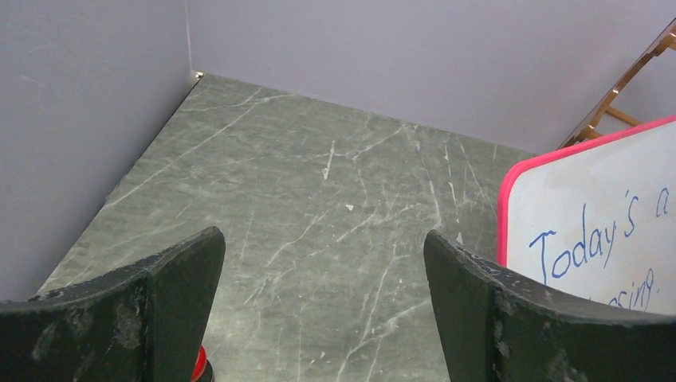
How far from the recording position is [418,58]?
2.100 feet

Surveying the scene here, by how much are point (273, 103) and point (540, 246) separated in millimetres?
541

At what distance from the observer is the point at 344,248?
1.572 feet

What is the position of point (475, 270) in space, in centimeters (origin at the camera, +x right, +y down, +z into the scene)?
(3.9, 2.2, 9.7)

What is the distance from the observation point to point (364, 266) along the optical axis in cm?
46.7

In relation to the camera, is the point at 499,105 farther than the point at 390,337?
Yes

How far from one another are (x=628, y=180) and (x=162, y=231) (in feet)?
1.702

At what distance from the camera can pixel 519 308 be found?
7.2 cm

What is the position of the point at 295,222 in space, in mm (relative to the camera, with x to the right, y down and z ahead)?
(-60, 42, 492)

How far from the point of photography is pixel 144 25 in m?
0.499

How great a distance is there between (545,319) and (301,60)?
0.675m

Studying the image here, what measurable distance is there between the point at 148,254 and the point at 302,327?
0.677 feet

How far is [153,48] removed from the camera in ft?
1.768

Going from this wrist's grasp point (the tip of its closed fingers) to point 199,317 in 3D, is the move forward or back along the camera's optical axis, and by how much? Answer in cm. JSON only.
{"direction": "back", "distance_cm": 2.5}

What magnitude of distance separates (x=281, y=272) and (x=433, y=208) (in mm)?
275

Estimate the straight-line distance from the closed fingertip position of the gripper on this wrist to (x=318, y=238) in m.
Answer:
0.337

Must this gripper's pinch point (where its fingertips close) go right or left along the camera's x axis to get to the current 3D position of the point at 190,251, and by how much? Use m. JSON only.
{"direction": "left", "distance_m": 0.044}

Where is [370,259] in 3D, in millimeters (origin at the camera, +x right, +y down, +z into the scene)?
(46, 92, 476)

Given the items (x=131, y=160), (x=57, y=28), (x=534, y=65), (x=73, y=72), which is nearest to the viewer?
(x=57, y=28)

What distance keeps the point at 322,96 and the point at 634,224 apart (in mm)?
548

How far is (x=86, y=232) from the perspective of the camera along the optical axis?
1.369ft

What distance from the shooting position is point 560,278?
11.45 inches

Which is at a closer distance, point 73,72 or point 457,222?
point 73,72

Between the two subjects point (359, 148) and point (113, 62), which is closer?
point (113, 62)

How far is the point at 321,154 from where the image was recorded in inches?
23.62

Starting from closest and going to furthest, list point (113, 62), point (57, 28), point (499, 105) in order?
point (57, 28) → point (113, 62) → point (499, 105)

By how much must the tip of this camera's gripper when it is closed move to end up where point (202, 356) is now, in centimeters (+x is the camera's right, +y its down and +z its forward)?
(-11.0, 12.4, 14.6)
